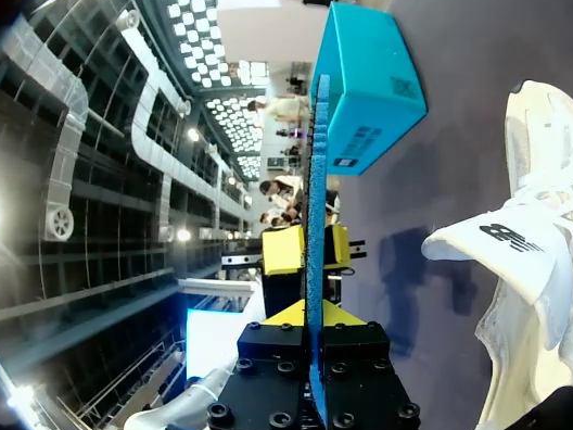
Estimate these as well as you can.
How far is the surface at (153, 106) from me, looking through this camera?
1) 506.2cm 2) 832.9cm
1) 506.2cm
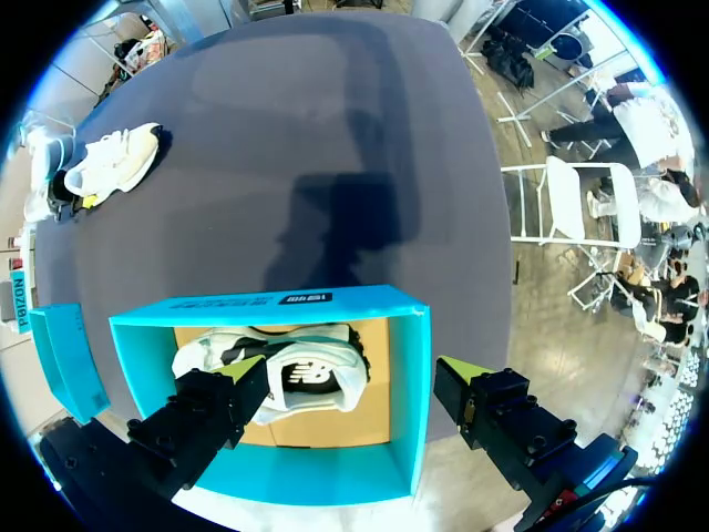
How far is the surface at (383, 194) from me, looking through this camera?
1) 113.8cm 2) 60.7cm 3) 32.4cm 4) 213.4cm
3) 32.4cm
